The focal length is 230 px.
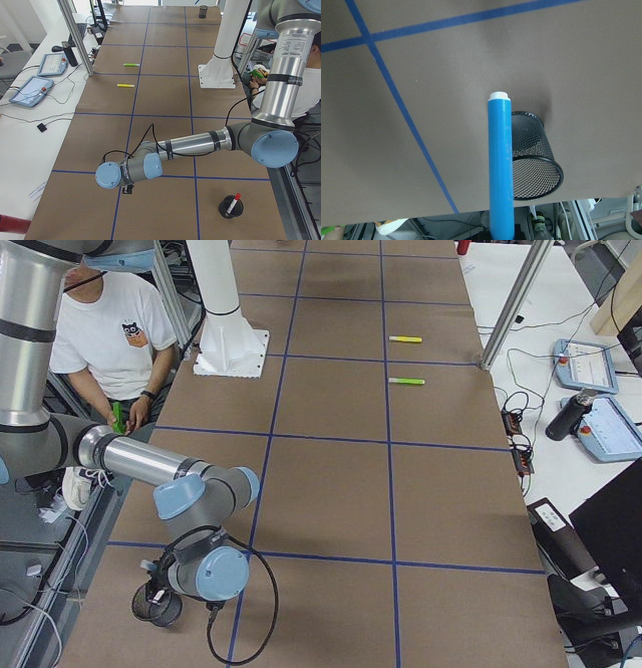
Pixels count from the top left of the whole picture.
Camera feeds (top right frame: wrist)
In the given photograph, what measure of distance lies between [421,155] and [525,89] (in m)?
0.234

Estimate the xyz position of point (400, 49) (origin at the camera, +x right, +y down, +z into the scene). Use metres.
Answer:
(-0.105, -0.090, 0.299)

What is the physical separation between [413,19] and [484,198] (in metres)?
0.402

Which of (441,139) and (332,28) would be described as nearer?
(332,28)

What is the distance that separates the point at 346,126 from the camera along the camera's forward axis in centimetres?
38.9

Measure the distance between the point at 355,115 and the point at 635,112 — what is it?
439mm

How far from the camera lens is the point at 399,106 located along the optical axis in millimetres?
359

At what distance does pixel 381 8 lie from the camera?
0.879ft

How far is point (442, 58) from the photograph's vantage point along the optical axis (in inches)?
12.01

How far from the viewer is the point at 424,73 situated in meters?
0.320

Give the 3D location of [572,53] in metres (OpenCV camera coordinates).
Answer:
(0.117, -0.084, 0.297)

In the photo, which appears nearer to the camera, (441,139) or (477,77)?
(477,77)

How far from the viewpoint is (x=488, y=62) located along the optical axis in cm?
30.7

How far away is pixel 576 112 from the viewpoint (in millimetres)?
358

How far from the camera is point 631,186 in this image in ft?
1.600

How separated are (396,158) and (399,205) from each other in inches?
6.80

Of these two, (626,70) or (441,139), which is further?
(441,139)

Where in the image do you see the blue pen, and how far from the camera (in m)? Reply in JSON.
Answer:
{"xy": [500, 165], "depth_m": 0.131}
